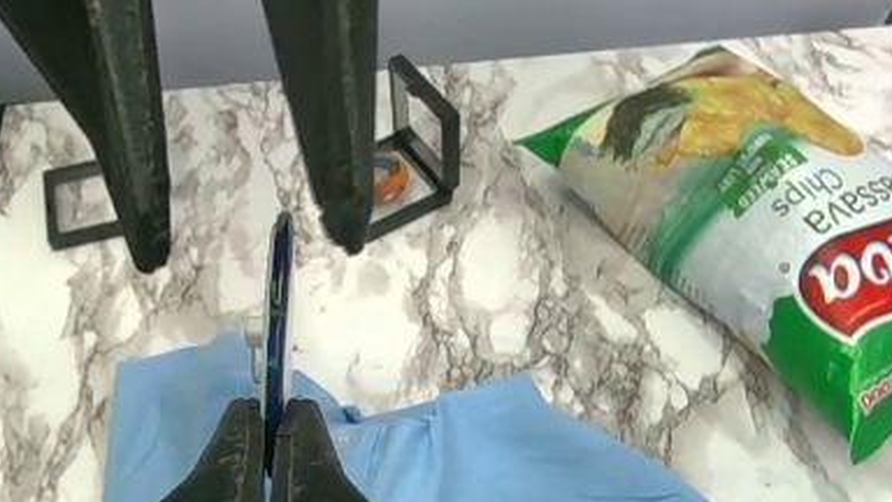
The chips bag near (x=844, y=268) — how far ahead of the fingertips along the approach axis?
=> That'd be 9.0 in.
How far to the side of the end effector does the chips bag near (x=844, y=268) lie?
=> Looks like 11.0 in to the right.
